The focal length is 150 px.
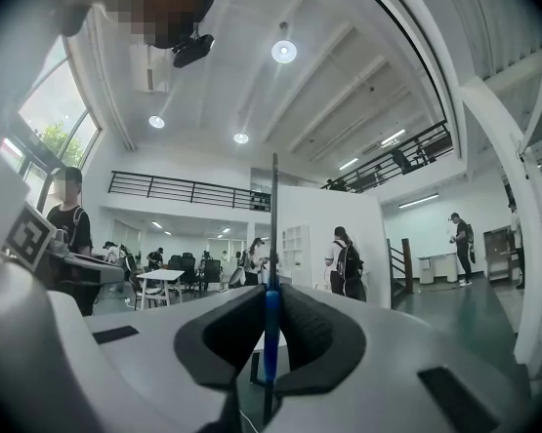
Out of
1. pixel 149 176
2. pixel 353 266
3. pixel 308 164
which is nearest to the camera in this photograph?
pixel 353 266

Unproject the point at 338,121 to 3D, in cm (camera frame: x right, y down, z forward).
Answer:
(276.1, -390.0, 504.9)

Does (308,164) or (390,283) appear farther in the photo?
(308,164)

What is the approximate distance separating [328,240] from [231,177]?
4.336m

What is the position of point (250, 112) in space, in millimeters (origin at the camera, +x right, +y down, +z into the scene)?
(-808, -4002, 4915)

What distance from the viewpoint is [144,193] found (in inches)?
160.38

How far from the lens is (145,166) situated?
4.201 meters

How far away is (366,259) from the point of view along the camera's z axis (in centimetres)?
231.2

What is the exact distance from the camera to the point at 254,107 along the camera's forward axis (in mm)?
4714

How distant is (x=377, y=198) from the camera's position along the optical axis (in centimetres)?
224.5

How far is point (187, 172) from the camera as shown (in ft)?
16.080

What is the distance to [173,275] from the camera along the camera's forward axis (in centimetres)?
228.5

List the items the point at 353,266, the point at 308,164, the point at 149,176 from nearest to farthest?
the point at 353,266
the point at 149,176
the point at 308,164

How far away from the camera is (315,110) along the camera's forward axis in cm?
479.3

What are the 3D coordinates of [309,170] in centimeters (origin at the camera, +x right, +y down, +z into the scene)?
(200.0, -243.9, 737.1)

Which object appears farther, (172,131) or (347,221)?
(172,131)

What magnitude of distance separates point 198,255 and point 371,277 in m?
9.093

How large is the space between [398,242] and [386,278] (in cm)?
262.9

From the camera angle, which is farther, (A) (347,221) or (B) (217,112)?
(B) (217,112)

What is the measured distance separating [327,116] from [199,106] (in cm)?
487.5

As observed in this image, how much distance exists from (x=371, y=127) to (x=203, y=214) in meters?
7.551

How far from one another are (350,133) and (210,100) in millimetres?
5746

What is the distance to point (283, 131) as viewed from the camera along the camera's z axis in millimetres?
5922
